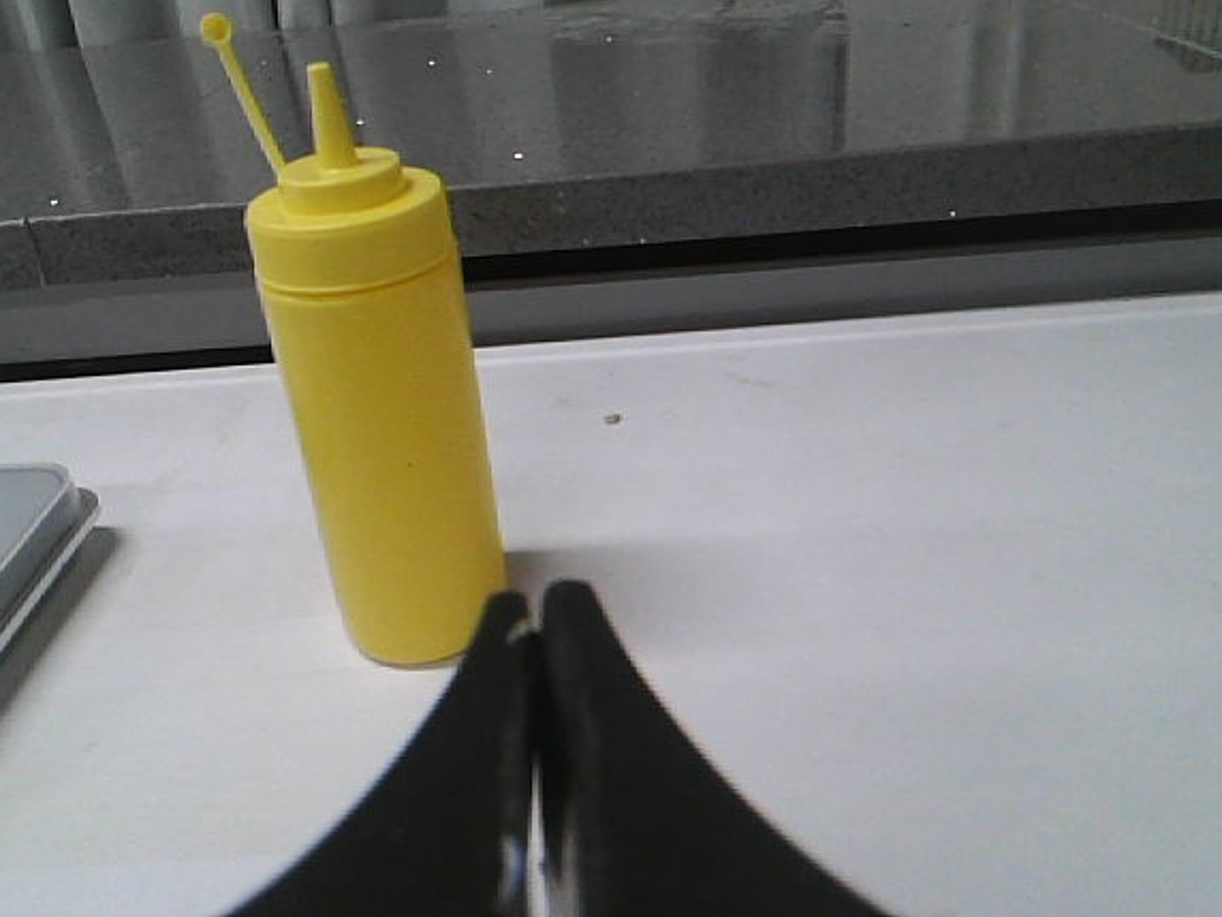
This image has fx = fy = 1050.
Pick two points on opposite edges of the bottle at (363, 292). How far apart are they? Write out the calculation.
Physical span ≈ 20.2 cm
Edge pixels: (313, 66), (444, 658)
Span in pixels = √((444 − 313)² + (658 − 66)²) = 606 px
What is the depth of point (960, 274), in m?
0.578
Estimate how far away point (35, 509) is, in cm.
42.5
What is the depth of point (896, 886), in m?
0.281
